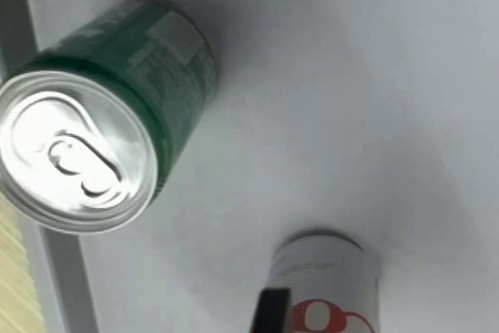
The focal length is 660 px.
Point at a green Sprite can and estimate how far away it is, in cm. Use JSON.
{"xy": [159, 71], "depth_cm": 22.0}
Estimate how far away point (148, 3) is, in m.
0.27
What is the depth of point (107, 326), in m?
0.36
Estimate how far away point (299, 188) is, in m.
0.32
